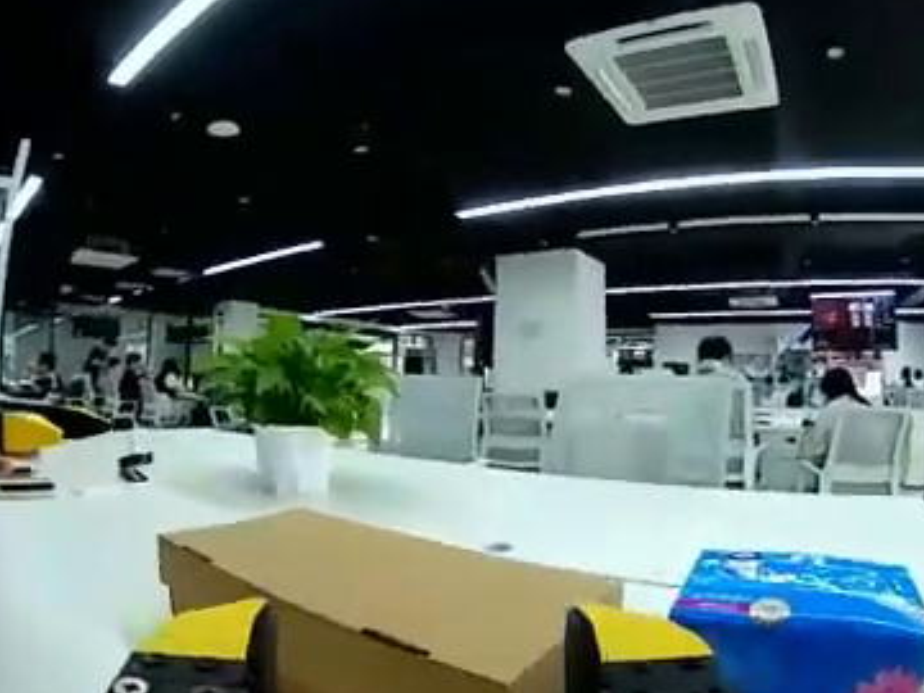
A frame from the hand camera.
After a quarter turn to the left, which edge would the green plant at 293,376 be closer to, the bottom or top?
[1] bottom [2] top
[1] bottom
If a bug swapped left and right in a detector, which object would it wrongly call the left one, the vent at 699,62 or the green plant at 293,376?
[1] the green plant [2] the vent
[2] the vent
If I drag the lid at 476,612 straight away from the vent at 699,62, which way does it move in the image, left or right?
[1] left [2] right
[1] left
